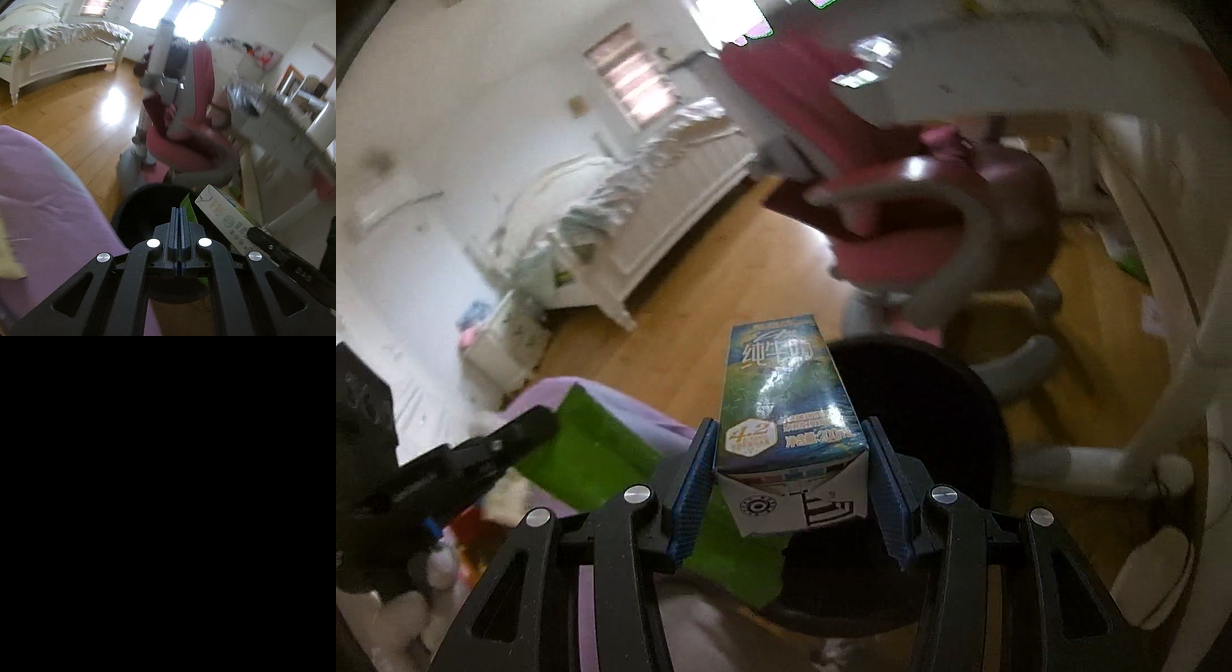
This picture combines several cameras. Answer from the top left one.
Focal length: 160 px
Q: Which is nearest the camera out of the point at [285, 270] and the point at [116, 62]?
A: The point at [285, 270].
Q: What is the depth value of the point at [128, 64]?
A: 271.4 centimetres.
Q: How far into the scene is the point at [237, 144], counting from the camera?
A: 135.4 centimetres.
